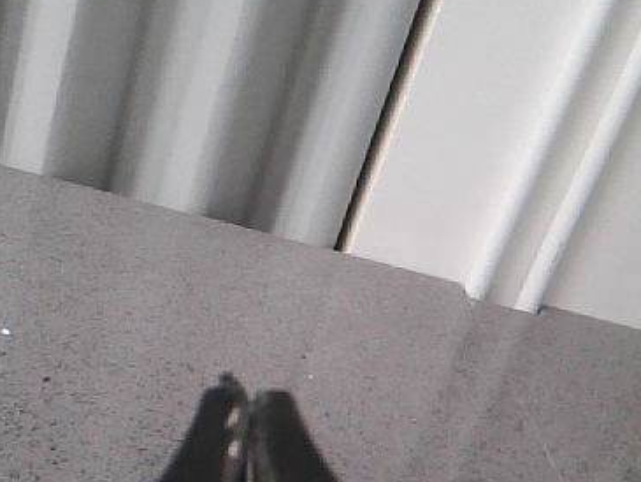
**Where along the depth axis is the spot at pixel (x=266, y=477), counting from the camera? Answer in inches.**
Approximately 3.5 inches.

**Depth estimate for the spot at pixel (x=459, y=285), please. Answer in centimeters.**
79.3 centimeters or so.

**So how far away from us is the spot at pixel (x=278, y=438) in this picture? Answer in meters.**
It's 0.097 meters away.

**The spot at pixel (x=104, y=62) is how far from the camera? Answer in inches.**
The depth is 28.5 inches.

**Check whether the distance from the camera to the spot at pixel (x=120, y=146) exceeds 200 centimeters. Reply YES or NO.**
NO

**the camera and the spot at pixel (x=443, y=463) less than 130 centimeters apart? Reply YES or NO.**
YES

